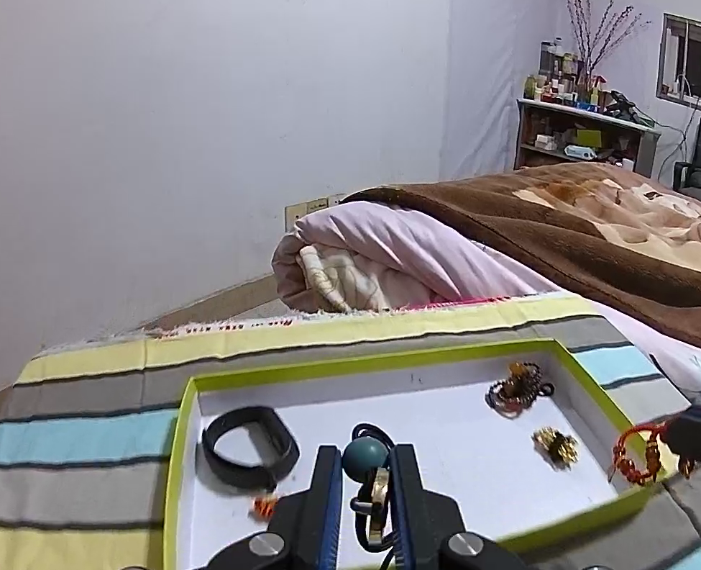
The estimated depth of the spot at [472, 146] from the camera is 2.0 m.
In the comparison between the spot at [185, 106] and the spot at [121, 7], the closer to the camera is the spot at [121, 7].
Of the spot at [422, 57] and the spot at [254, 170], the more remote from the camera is the spot at [422, 57].
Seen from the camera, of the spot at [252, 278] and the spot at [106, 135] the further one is the spot at [252, 278].
